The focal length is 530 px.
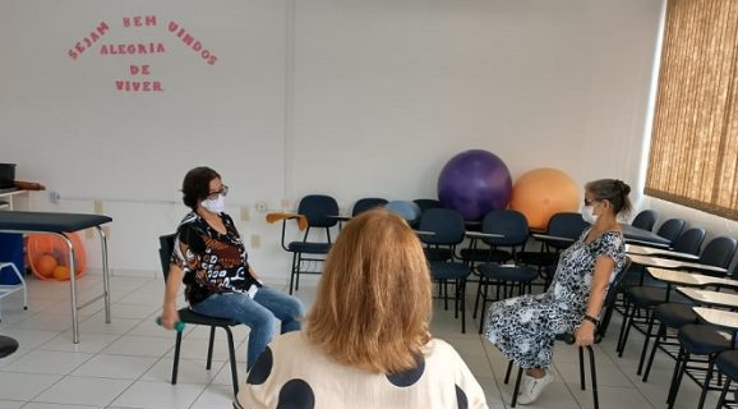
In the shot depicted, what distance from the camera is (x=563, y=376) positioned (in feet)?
11.2

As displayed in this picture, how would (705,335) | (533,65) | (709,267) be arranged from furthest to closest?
(533,65) → (709,267) → (705,335)

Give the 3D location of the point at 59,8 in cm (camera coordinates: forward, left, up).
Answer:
(501, 301, 191)

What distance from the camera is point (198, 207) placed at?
9.31 ft

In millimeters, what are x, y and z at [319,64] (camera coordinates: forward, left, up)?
(4941, 466, 1320)

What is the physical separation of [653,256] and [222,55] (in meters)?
3.99

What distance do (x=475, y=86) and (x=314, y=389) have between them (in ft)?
14.1

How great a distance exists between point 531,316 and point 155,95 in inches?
159

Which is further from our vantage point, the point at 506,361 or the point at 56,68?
the point at 56,68

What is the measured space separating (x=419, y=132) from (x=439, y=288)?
1474 mm

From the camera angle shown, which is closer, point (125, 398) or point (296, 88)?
point (125, 398)

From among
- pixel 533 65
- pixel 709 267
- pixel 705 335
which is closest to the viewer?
pixel 705 335

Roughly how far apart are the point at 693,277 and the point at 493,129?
2.32 metres

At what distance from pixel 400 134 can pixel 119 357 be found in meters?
3.02

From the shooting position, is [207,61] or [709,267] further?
[207,61]

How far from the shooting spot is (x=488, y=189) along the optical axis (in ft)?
15.1

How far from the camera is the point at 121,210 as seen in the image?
521cm

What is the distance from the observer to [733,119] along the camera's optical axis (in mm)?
3754

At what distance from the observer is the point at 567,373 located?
11.3ft

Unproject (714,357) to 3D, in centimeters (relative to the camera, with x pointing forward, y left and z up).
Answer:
(270, -173, -76)

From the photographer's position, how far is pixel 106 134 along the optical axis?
513cm

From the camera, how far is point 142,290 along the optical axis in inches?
190

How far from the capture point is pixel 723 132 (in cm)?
387
